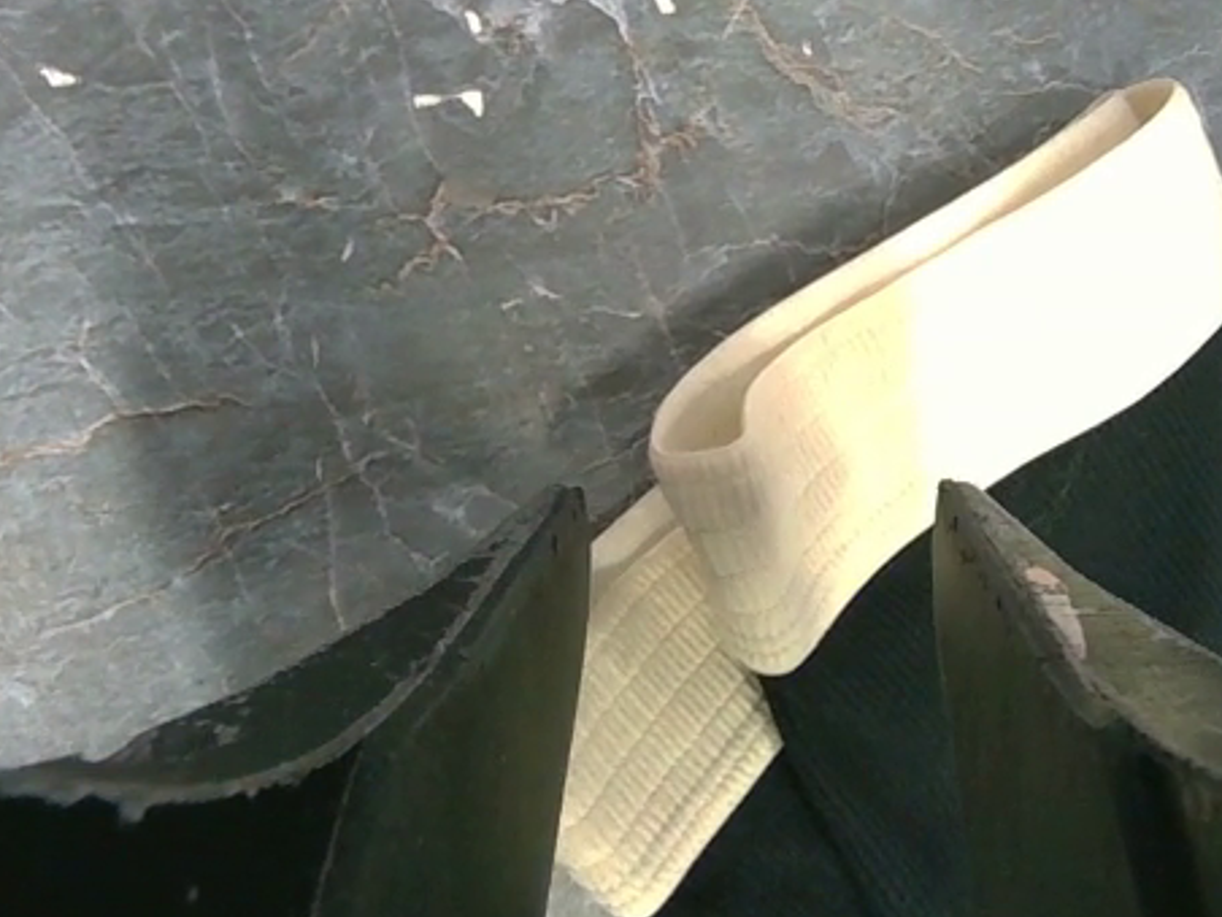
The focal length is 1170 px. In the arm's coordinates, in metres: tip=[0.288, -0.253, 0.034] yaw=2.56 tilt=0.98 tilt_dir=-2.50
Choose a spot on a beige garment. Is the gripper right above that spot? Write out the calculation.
Beige garment: pixel (1012, 320)
Going straight down, the gripper lands at: (757, 512)
Error right in the picture ≈ 0.040 m
Error up in the picture ≈ 0.025 m
Picture right, in the arm's axes = (cos(yaw), sin(yaw)) = (cos(2.56), sin(2.56)) = (-0.836, 0.549)
Picture up, in the arm's axes = (-sin(yaw), cos(yaw)) = (-0.549, -0.836)
Move = error right · picture right + error up · picture up = 0.040 · (-0.836, 0.549) + 0.025 · (-0.549, -0.836) = (-0.047, 0.001) m
New position = tip + move = (0.288, -0.253) + (-0.047, 0.001) = (0.241, -0.252) m
Distance to move = √((-0.047)² + 0.001²) = 0.047 m
Lined up (within 0.02 m)? 0.047 ≥ 0.02, so no
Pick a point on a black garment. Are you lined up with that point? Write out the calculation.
Black garment: pixel (1171, 504)
Going straight down, the gripper lands at: (757, 512)
Error right in the picture ≈ 0.080 m
Error up in the picture ≈ -0.004 m
Picture right, in the arm's axes = (cos(yaw), sin(yaw)) = (cos(2.56), sin(2.56)) = (-0.836, 0.549)
Picture up, in the arm's axes = (-sin(yaw), cos(yaw)) = (-0.549, -0.836)
Move = error right · picture right + error up · picture up = 0.080 · (-0.836, 0.549) + (-0.004) · (-0.549, -0.836) = (-0.065, 0.047) m
New position = tip + move = (0.288, -0.253) + (-0.065, 0.047) = (0.223, -0.206) m
Distance to move = √((-0.065)² + 0.047²) = 0.080 m
Lined up (within 0.02 m)? 0.080 ≥ 0.02, so no
